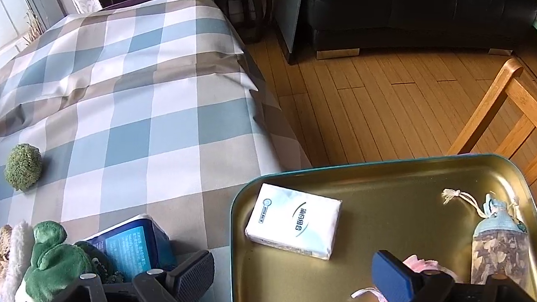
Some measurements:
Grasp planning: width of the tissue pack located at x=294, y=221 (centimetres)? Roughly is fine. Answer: Around 7 cm, I'd say.
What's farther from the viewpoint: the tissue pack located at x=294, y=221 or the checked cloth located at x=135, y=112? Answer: I'd go with the checked cloth.
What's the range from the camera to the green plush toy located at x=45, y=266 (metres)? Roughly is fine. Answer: Around 0.14 m.
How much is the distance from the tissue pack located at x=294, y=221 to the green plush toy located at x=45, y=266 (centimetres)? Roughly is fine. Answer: Around 19 cm.
